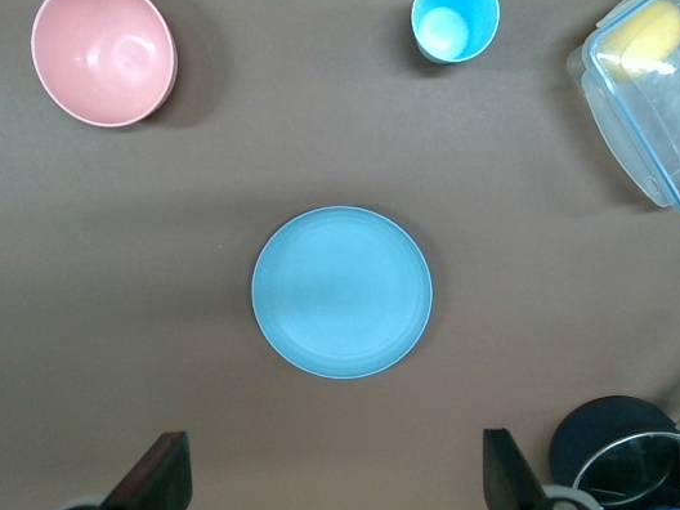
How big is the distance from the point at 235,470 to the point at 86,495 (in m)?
0.197

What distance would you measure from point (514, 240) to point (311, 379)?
287 mm

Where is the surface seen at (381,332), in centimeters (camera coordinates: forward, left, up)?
(57.8, -4.9, -9.1)

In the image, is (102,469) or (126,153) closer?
(126,153)

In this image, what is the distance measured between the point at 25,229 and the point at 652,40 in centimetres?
68.3

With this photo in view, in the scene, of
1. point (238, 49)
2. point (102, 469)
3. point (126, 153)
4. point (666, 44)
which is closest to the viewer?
point (666, 44)

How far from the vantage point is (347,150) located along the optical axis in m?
0.537

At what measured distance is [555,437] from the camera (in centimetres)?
58.5

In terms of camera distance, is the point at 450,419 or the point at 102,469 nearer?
the point at 450,419

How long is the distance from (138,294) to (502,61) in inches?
18.84

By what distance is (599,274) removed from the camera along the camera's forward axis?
0.544 m

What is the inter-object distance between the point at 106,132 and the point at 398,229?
0.334 meters

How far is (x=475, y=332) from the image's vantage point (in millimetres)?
571

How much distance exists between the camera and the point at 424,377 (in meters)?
0.587

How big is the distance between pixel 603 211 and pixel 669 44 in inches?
6.82

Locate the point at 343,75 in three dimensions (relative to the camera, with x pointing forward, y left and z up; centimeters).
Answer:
(52.0, -0.4, 18.7)

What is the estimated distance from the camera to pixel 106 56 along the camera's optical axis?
0.530 m

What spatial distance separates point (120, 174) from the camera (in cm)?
56.3

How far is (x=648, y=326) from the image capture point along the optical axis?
0.552 metres

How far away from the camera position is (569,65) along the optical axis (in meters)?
0.496

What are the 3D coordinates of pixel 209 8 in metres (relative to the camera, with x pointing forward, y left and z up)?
(0.517, 0.133, 0.253)

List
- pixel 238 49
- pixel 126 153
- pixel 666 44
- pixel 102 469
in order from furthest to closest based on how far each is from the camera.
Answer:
1. pixel 102 469
2. pixel 126 153
3. pixel 238 49
4. pixel 666 44

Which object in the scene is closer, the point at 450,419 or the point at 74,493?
the point at 450,419
